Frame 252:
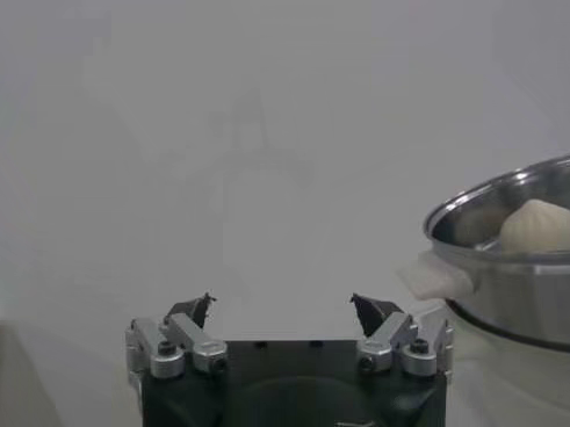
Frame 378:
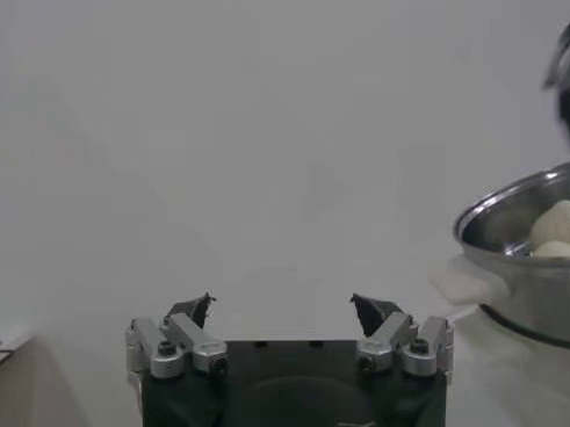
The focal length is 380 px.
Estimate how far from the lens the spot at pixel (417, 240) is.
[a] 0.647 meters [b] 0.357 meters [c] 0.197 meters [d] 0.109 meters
[a] 0.647 meters
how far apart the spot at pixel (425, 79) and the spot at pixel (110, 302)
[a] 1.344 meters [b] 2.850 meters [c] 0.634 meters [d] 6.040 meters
[c] 0.634 meters
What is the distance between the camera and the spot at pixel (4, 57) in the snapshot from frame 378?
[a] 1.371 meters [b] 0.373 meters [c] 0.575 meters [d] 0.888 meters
[c] 0.575 meters
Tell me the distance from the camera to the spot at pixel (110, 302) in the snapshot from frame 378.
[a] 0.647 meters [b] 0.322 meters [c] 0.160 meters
[a] 0.647 meters
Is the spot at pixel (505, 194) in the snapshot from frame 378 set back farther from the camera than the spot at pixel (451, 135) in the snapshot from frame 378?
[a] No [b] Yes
[a] No
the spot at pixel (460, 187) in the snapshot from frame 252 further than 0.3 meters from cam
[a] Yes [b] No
[a] Yes
